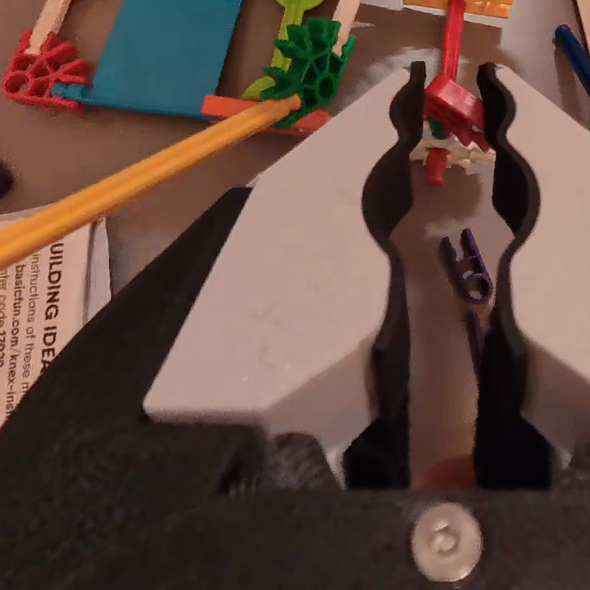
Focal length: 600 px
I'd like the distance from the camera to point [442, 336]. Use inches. ~7.7 in
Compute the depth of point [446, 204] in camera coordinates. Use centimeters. ~19.4 cm
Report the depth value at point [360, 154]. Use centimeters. ~9.9 cm
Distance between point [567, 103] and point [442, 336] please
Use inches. ~3.6 in
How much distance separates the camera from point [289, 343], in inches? ~3.0 in
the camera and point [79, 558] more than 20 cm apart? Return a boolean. False
